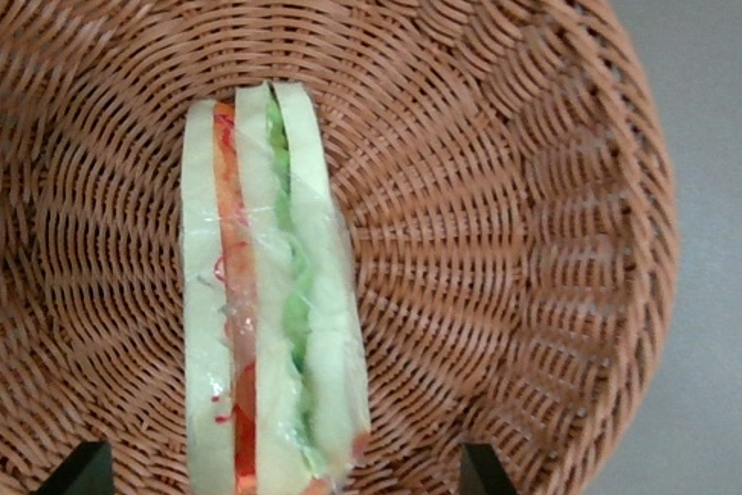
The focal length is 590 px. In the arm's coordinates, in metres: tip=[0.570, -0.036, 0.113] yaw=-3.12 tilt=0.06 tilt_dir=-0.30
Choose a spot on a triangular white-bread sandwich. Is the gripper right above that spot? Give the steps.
Triangular white-bread sandwich: pixel (272, 309)
Going straight down, the gripper lands at: (291, 452)
Offset right in the image ~ -0.006 m
Offset up in the image ~ 0.038 m
Image right, in the arm's axes = (cos(yaw), sin(yaw)) = (cos(-3.12), sin(-3.12)) = (-1.000, -0.022)
Image up, in the arm's axes = (-sin(yaw), cos(yaw)) = (0.022, -1.000)
Move = offset right * image right + offset up * image up = -0.006 * (-1.000, -0.022) + 0.038 * (0.022, -1.000) = (0.007, -0.038) m
New position = tip + move = (0.570, -0.036) + (0.007, -0.038) = (0.577, -0.074) m
Length of the move = sqrt(0.007**2 + (-0.038)**2) = 0.039 m
Lined up (within 0.02 m)? 0.039 >= 0.02, so no
